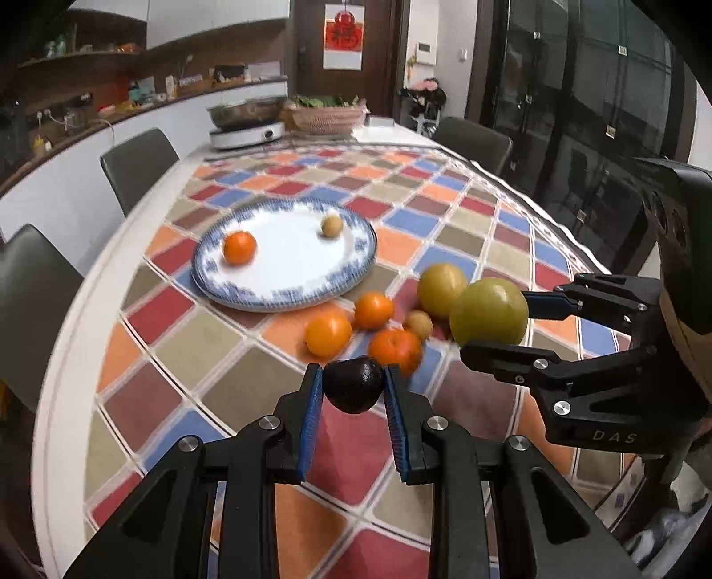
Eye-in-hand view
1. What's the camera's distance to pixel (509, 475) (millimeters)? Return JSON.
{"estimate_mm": 55}
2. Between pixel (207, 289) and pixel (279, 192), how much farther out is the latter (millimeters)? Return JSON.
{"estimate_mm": 195}
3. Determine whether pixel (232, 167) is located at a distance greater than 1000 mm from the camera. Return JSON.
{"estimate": false}
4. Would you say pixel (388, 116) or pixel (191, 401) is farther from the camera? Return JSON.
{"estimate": "pixel (388, 116)"}
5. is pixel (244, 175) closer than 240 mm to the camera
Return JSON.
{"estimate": false}
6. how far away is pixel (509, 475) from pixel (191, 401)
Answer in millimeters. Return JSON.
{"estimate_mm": 215}
